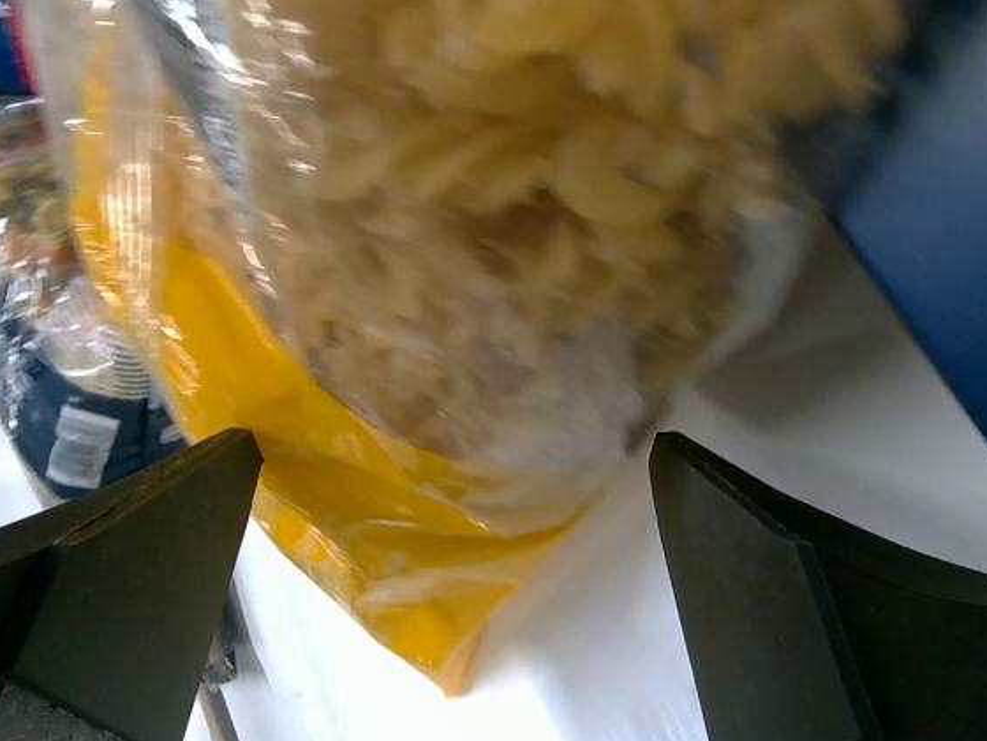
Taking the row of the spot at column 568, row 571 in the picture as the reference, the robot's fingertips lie above it.
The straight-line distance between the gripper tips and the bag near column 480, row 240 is 6.4 centimeters.
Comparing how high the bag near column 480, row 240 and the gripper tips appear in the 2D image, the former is higher.
